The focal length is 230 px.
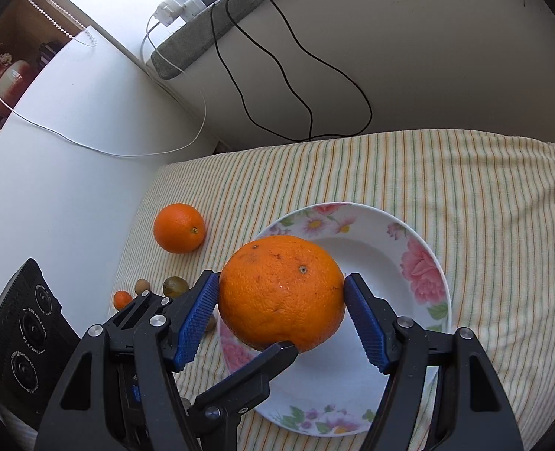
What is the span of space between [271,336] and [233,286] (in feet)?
0.10

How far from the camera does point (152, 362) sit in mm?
52

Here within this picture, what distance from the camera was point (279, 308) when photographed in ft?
0.32

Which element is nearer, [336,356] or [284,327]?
[284,327]

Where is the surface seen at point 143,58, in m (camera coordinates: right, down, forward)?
(-0.315, -0.385, 0.356)

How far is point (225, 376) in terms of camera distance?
0.18 metres

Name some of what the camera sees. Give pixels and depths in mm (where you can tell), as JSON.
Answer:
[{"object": "big orange", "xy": [281, 294], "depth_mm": 100}, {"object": "striped cloth", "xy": [482, 190]}, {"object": "small tangerine", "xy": [123, 299], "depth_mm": 305}]

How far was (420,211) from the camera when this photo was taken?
0.16 metres

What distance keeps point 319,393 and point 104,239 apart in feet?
1.56

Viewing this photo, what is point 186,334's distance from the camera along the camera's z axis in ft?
0.24

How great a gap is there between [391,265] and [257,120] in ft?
1.35

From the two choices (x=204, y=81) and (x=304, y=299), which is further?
(x=204, y=81)

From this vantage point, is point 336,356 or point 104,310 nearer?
point 336,356

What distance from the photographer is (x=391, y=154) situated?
192mm

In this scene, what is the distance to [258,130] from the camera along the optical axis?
0.48 m

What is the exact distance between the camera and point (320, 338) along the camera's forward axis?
0.10 metres

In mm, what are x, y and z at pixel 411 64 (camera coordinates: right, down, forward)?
(198, -237, 232)

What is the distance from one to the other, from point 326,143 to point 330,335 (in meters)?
0.20
